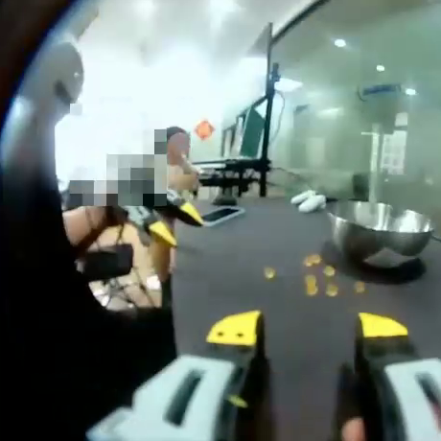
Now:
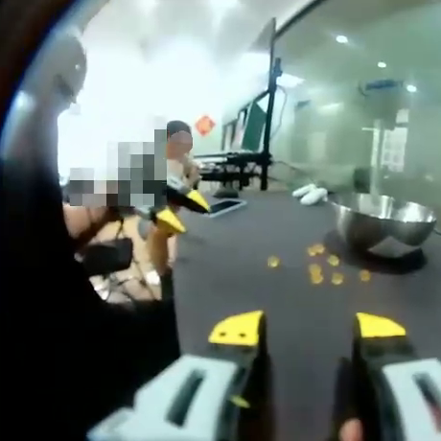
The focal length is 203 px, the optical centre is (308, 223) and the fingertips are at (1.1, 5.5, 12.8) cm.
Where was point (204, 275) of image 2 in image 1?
[201, 284]
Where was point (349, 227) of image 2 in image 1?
[345, 238]
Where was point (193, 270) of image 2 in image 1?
[189, 280]
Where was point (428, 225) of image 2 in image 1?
[424, 235]
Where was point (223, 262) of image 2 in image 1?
[220, 272]
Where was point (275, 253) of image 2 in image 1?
[271, 264]
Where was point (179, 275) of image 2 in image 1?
[177, 283]
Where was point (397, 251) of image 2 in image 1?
[393, 261]
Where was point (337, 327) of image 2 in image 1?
[335, 335]
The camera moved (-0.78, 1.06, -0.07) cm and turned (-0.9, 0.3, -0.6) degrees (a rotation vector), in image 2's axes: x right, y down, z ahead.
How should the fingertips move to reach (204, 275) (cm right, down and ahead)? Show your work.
Same point in image 1: (201, 284)
Lens distortion: too large to triangulate
Estimated depth ≈ 23.7 cm
Right of the camera ≈ -13.8 cm
Down from the camera ≈ 7.0 cm
From the fingertips = (right, down, depth) - fingertips = (-13.8, 7.0, 23.7) - (1.1, 5.5, 12.8) = (-14.9, 1.5, 10.9) cm
Is that point where the fingertips would close? no
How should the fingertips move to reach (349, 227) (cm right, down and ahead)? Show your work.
Same point in image 1: (345, 238)
Lens distortion: small
Without the rotation = (345, 238) rotated by (0.9, -0.3, 0.6) degrees = (344, 235)
Disparity in y = 235 - 227 = 8 px, too small to triangulate
Estimated depth ≈ 29.4 cm
Right of the camera = (x - centre x) · depth / focal length = (349 - 308) · 29.4 / 203 = 5.9 cm
Down from the camera = (y - centre y) · depth / focal length = (227 - 223) · 29.4 / 203 = 0.6 cm
From the fingertips = (right, down, depth) - fingertips = (5.9, 0.6, 29.4) - (1.1, 5.5, 12.8) = (4.8, -4.9, 16.6) cm
Is that point where the fingertips would close? no
